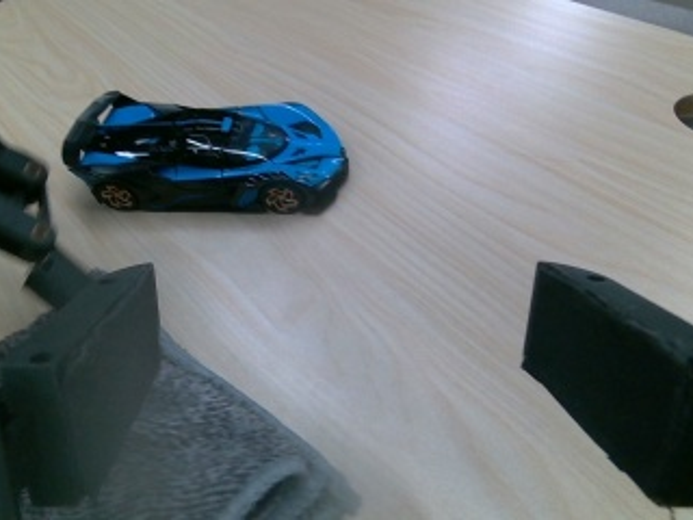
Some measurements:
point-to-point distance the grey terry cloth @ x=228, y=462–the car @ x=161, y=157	16 centimetres.
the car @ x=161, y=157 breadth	6 centimetres.
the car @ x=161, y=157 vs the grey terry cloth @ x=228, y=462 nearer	The grey terry cloth.
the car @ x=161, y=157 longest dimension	15 centimetres.
